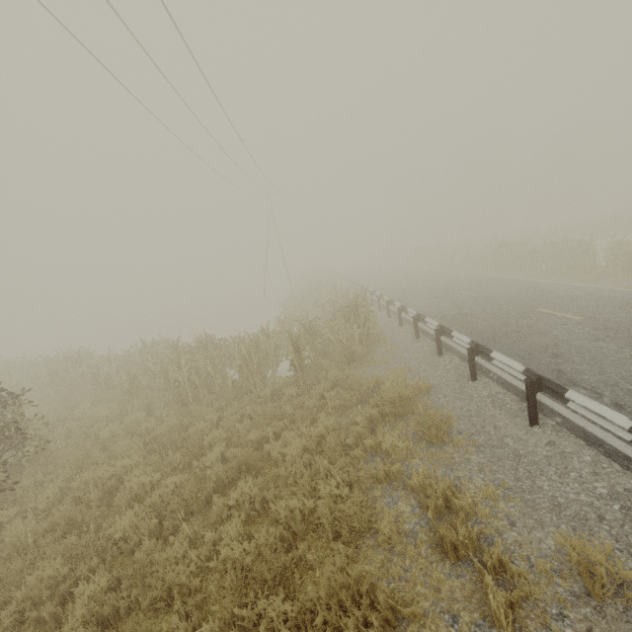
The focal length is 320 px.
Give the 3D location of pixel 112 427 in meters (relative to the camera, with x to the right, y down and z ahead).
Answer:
(-5.58, 3.04, 8.64)

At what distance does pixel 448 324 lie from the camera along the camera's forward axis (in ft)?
38.9

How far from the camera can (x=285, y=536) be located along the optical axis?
452cm

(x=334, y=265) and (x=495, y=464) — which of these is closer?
(x=495, y=464)

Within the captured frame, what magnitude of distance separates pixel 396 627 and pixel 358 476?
7.55 feet

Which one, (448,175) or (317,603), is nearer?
(317,603)

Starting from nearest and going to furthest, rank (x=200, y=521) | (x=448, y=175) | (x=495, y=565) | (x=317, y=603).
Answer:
(x=317, y=603), (x=495, y=565), (x=200, y=521), (x=448, y=175)

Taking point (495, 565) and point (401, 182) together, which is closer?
point (495, 565)

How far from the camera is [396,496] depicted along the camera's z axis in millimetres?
4832

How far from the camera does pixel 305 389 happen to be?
29.6ft

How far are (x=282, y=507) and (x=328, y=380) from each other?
194 inches

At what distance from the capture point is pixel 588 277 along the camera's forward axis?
14773 millimetres

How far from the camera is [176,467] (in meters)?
6.64

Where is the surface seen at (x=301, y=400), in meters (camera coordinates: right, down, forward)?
(-0.40, 2.34, 8.74)

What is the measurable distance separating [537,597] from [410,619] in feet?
4.13

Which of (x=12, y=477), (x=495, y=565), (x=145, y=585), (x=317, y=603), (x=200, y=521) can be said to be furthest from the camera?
(x=12, y=477)

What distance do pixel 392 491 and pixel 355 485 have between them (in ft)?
1.92

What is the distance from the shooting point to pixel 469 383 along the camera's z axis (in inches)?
299

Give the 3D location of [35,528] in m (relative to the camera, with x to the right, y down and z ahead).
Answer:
(-4.80, 3.64, 5.40)
